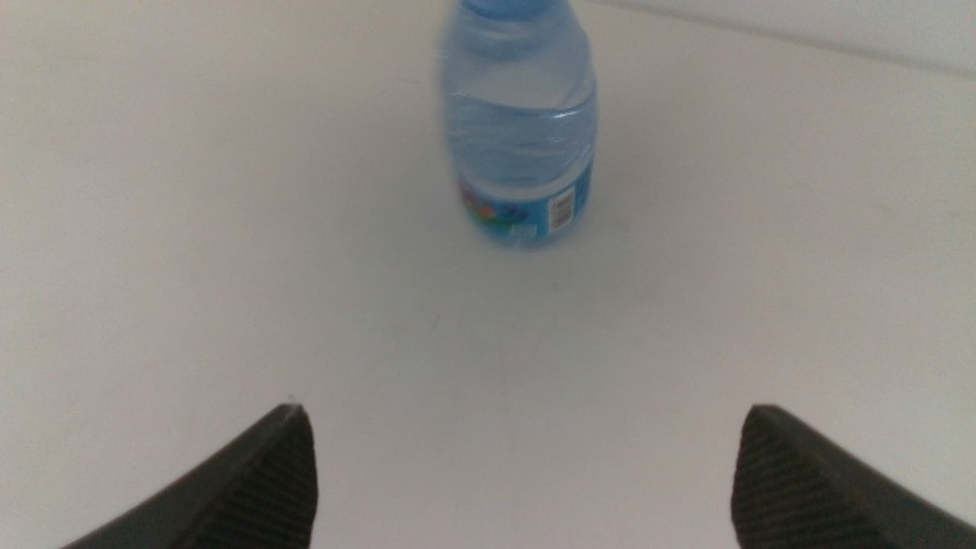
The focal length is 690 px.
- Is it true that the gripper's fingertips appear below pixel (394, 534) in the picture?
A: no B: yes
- A
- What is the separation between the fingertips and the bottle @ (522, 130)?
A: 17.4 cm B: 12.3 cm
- A
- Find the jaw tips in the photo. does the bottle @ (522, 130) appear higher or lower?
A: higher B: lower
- A
